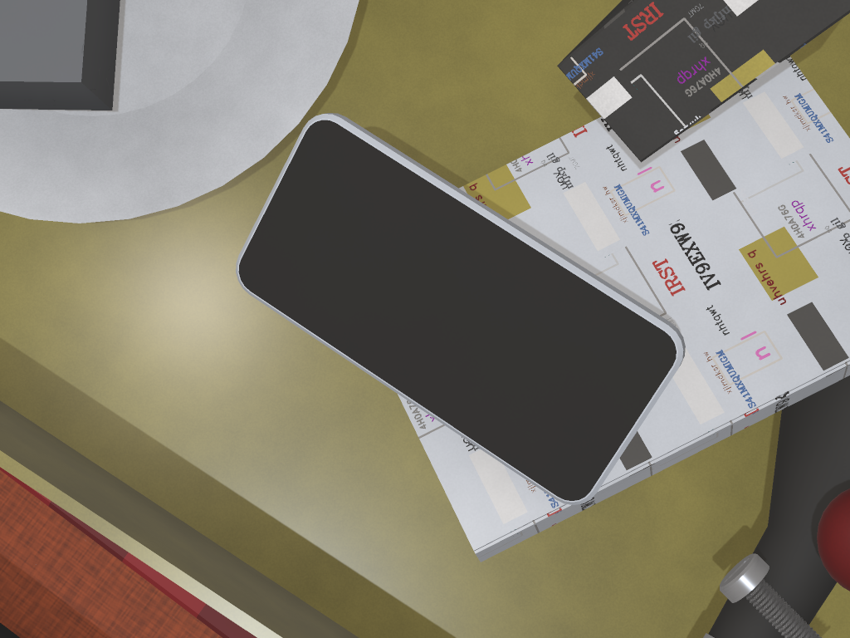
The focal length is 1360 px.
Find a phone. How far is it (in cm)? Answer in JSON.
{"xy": [457, 309], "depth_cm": 46.5}
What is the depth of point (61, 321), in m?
0.558
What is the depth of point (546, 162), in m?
0.526
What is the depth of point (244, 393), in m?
0.556
